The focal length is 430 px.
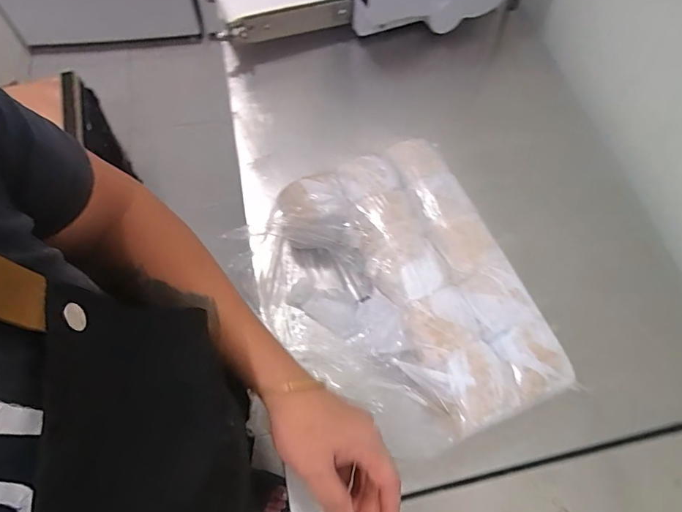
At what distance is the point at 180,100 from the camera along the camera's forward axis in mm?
1742

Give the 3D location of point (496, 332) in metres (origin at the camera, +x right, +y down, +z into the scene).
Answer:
(0.182, 0.090, 0.507)

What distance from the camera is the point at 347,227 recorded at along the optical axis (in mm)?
546

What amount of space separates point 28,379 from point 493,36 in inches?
35.81

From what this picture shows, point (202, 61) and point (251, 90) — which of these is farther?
point (202, 61)

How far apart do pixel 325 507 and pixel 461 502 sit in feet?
0.72

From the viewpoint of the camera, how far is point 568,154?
28.94 inches

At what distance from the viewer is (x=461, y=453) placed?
1.675 ft

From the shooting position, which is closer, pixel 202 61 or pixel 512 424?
pixel 512 424

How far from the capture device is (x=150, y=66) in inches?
69.79

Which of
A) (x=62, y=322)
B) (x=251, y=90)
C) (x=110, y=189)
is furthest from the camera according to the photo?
(x=251, y=90)

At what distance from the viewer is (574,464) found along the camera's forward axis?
50.6cm

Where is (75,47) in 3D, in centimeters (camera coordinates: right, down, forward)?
(-111.3, -87.4, 182.0)

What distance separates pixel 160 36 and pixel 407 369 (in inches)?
72.29

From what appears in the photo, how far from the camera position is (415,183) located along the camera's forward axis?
583 millimetres

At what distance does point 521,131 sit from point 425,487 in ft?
2.02

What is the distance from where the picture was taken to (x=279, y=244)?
2.032 feet

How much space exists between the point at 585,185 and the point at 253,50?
0.61 meters

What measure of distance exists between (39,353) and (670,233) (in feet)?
2.58

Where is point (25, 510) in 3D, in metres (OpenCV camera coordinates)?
(-0.134, 0.108, 0.185)

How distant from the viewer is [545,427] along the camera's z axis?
1.702 feet

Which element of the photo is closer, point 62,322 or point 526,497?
point 62,322

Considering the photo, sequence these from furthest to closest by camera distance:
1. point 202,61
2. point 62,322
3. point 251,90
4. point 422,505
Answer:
1. point 202,61
2. point 251,90
3. point 422,505
4. point 62,322
